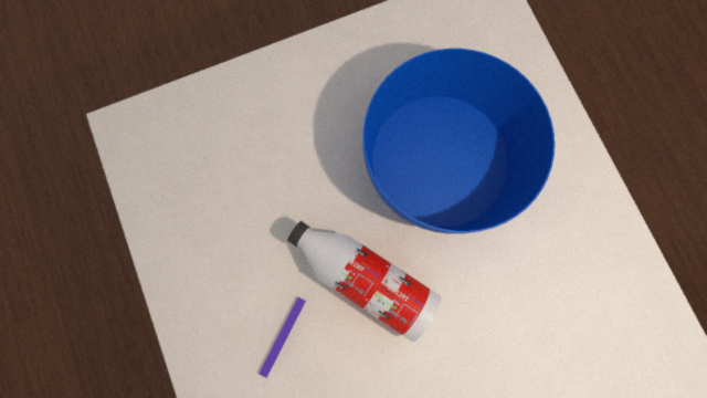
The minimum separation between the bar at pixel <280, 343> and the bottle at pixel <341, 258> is 3.9 cm.
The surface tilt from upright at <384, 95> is 5°.
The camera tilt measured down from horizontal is 81°.
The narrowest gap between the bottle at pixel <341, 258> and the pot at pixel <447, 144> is 5.2 cm.
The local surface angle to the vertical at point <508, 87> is 4°.
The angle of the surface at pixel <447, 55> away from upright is 2°.
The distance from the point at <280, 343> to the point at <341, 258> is 14.2 cm.
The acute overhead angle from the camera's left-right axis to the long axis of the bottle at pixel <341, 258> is 33°.
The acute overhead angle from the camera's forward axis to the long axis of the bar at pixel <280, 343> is 26°.
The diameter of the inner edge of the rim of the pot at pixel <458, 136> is 20.6 cm.
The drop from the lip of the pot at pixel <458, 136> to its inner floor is 9.7 cm.
